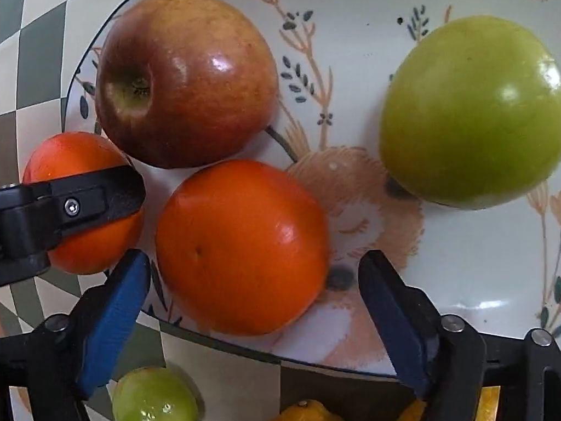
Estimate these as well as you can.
Suppose we store range-from-camera for the small green fruit at (154, 409) and the orange at (241, 248). Which gets the minimum of the two ranges, the orange at (241, 248) or the small green fruit at (154, 409)?
Answer: the orange
Imagine showing someone this image flipped left-to-right; which object would they see farther right, the green apple at (478, 111) or the small green fruit at (154, 409)?
Answer: the small green fruit
After rotating the image 180 degrees, would the orange at (241, 248) be shown lower than the small green fruit at (154, 409)?
Answer: yes
Which direction of camera yaw, right or left, would take the red apple at (184, 78) farther from the middle of the image?
Answer: right
Suppose the photo is turned upside down. Does the red apple at (184, 78) end up nearer the bottom than the orange at (241, 248)?
Answer: yes
